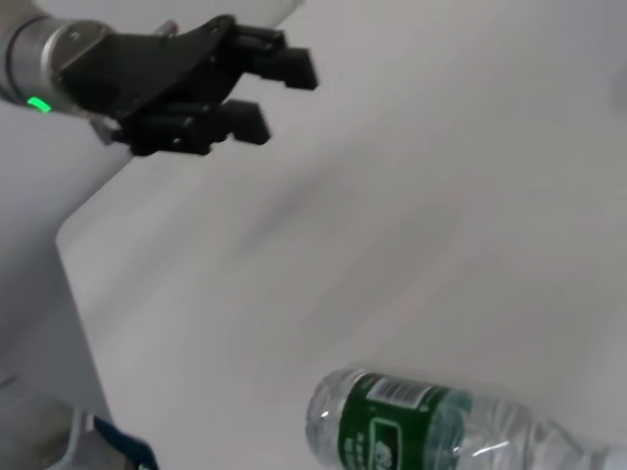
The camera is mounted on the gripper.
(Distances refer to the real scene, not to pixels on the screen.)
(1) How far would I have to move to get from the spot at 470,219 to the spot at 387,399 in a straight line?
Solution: 7.1 in
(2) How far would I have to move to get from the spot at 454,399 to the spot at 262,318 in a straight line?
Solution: 9.0 in
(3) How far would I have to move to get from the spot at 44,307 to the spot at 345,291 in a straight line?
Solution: 22.5 in
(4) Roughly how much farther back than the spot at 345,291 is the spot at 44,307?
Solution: 15.2 in
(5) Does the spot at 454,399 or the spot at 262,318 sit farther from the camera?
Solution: the spot at 262,318
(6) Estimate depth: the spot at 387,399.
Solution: 12.7 in
